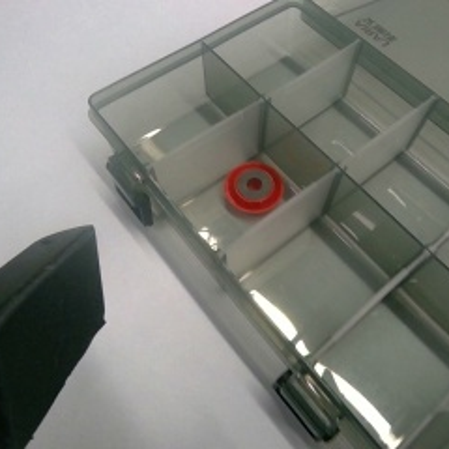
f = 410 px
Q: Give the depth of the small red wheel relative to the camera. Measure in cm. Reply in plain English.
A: 20.5 centimeters from the camera.
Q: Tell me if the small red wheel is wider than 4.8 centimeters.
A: Nope.
